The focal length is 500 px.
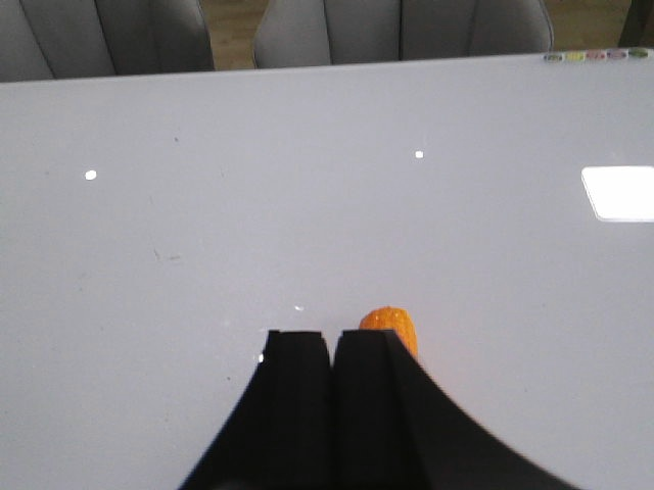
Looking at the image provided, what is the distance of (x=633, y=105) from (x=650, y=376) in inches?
15.08

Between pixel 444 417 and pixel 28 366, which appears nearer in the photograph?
pixel 444 417

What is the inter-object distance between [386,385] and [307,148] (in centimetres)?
55.2

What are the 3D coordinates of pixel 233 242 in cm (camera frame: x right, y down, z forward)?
(-9.4, 1.0, 52.4)

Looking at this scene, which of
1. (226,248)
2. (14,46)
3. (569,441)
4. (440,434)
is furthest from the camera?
(14,46)

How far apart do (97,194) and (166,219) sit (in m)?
0.110

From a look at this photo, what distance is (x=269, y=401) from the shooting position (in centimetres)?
8.6

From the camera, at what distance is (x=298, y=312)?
45.3 cm

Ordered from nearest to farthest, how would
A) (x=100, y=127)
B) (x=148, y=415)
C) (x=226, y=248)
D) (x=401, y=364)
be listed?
(x=401, y=364) < (x=148, y=415) < (x=226, y=248) < (x=100, y=127)

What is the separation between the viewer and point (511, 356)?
1.322ft

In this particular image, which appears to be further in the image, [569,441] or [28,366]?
[28,366]

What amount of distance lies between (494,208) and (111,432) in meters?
0.404

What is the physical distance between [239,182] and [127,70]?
0.670 meters

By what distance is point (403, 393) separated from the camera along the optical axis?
0.086m

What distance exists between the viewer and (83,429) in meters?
0.394

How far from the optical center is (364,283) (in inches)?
18.48

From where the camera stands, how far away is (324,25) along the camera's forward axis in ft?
2.872

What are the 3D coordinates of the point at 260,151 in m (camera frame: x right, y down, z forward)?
(-0.080, -0.103, 0.633)

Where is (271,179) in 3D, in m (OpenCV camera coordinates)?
(-0.062, -0.064, 0.591)

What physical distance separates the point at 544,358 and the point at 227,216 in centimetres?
34.0

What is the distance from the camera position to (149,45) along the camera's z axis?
1033 millimetres

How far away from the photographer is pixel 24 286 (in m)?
0.509

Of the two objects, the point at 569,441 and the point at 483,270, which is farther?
the point at 483,270
